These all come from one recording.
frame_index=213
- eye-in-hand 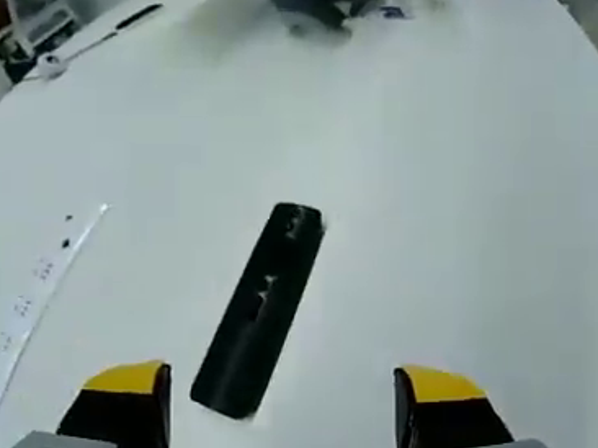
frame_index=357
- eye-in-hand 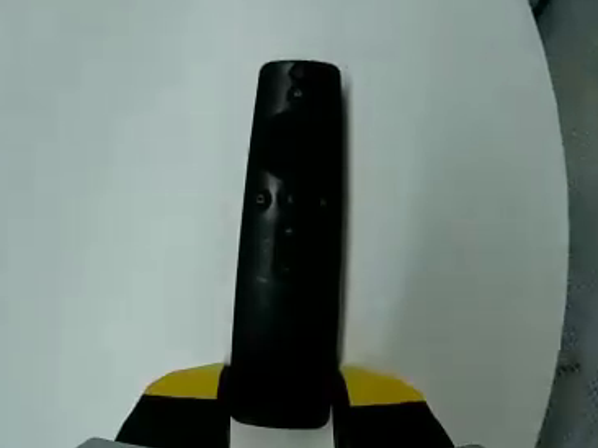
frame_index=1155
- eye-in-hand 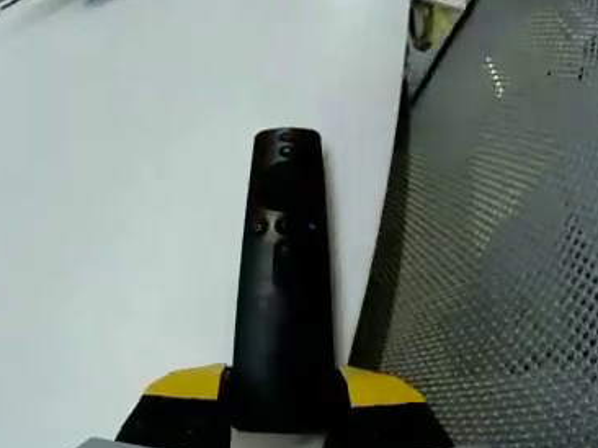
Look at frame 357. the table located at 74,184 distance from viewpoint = 15.6 cm
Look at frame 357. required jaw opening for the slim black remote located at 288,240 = 3.7 cm
